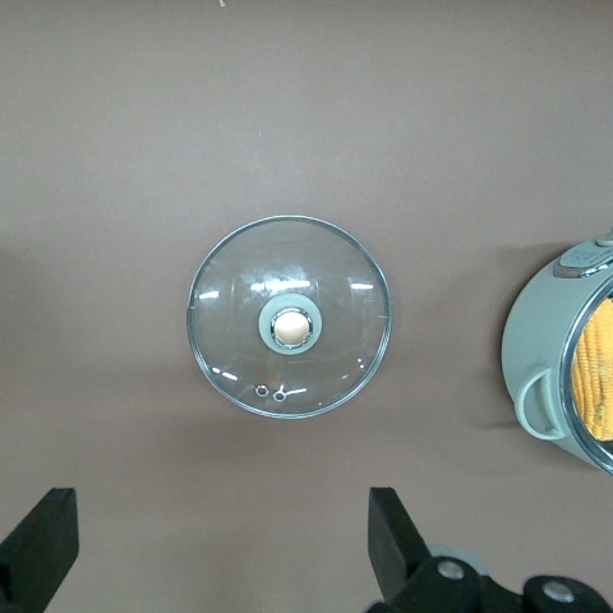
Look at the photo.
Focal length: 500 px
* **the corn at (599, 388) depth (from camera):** 0.496m
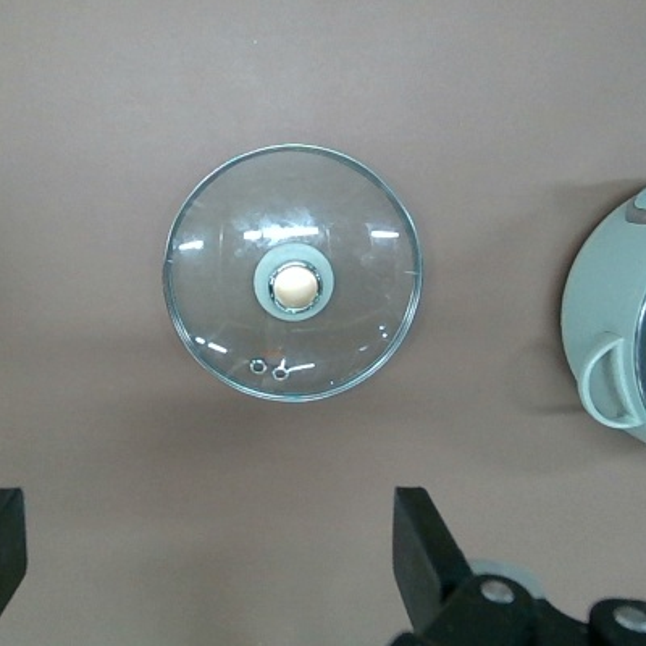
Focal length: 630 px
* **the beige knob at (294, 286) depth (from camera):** 0.530m
